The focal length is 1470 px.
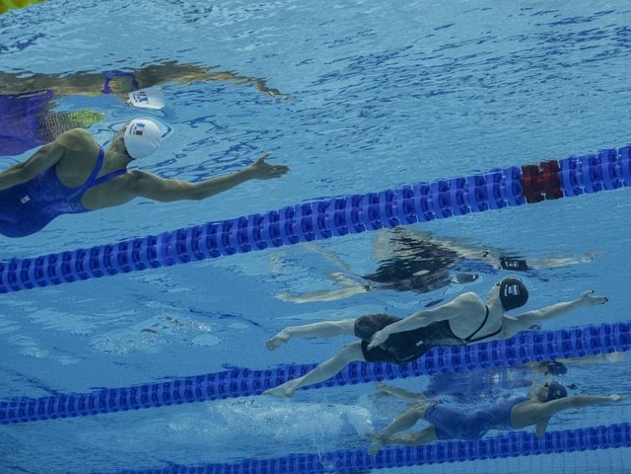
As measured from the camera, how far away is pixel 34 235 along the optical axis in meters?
16.1

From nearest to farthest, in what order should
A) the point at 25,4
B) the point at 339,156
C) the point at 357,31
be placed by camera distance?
the point at 25,4 → the point at 357,31 → the point at 339,156

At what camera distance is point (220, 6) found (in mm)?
10573

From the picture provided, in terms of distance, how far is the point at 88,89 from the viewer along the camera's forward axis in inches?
465

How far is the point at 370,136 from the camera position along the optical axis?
13543 mm

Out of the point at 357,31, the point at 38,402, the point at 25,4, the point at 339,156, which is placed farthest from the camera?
the point at 38,402

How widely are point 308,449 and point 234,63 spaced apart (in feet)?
73.6

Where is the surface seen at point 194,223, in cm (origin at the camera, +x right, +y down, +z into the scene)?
(-134, -15, 1630)

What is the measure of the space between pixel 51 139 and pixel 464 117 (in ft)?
12.1

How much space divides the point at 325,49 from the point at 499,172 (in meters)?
2.05

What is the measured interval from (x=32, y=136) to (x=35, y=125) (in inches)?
10.8

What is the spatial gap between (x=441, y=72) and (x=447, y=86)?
325 mm

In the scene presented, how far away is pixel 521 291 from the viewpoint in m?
13.7

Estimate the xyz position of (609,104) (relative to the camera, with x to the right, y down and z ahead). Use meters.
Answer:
(2.59, -1.17, 13.02)

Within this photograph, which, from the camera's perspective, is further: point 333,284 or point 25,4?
point 333,284

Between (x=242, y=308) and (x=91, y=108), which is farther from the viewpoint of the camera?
(x=242, y=308)

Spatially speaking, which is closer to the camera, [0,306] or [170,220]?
[170,220]

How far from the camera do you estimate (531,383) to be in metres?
24.7

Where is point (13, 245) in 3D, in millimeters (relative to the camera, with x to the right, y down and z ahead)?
(-3394, 94, 16538)

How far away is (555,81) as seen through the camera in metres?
12.3

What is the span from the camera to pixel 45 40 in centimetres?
1063

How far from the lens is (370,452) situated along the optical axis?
55.2 ft

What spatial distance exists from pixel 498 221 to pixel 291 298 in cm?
426
